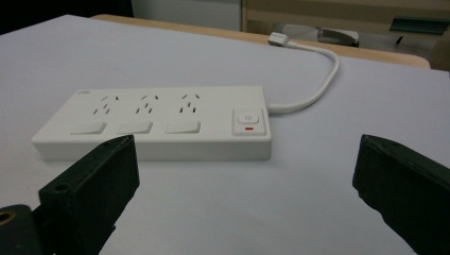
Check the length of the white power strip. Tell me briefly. Roughly 21.1 cm.
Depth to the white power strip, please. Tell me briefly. The camera is 20.7 cm from the white power strip.
